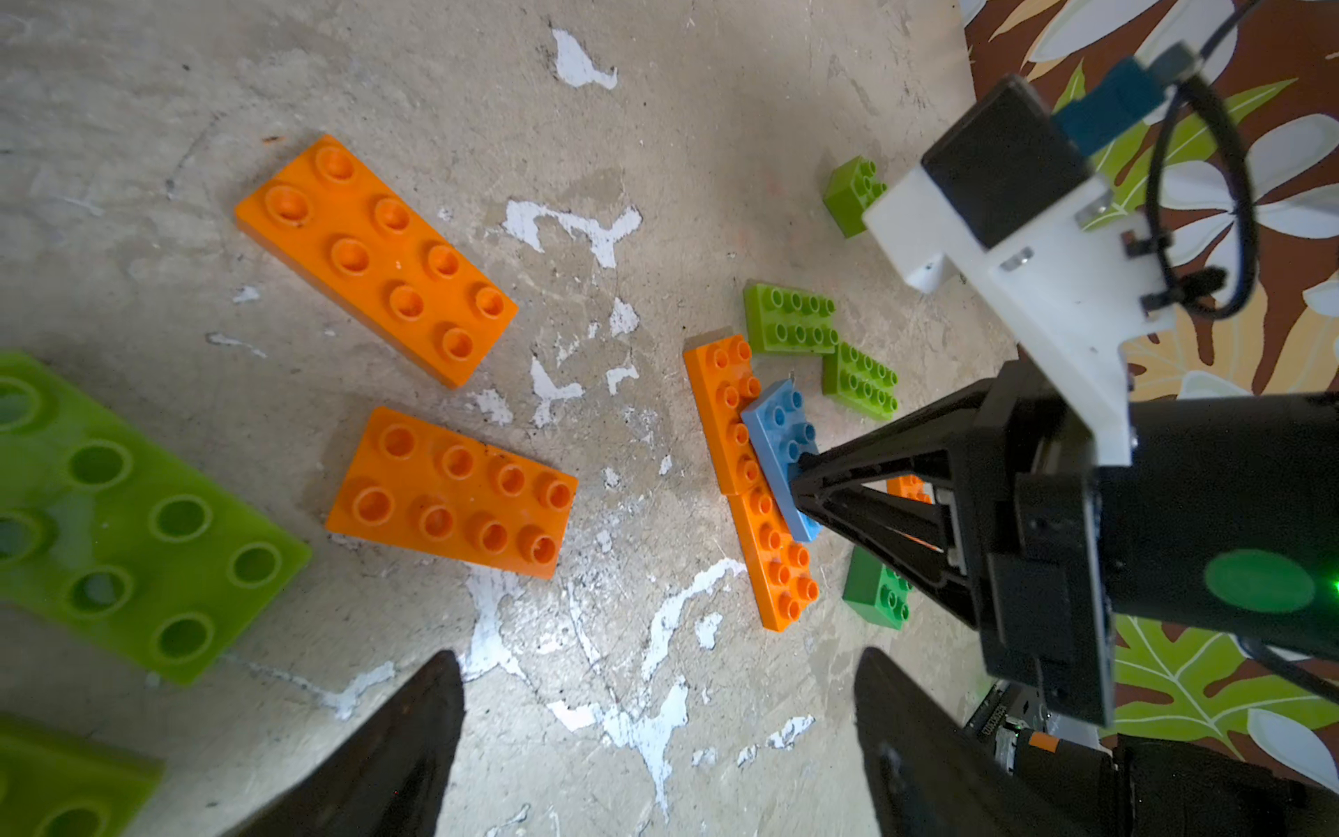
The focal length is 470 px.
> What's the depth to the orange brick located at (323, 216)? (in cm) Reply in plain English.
Seen from the camera, the orange brick located at (323, 216) lies at a depth of 12.0 cm.
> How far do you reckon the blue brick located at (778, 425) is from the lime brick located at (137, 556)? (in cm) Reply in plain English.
From the blue brick located at (778, 425) to the lime brick located at (137, 556) it is 19.5 cm.
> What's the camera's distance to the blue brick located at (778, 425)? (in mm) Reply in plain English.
Relative to the camera, the blue brick located at (778, 425) sits at a depth of 208 mm.
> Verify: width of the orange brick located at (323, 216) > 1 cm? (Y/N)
Y
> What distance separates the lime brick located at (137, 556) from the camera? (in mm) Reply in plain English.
The estimated depth of the lime brick located at (137, 556) from the camera is 94 mm.
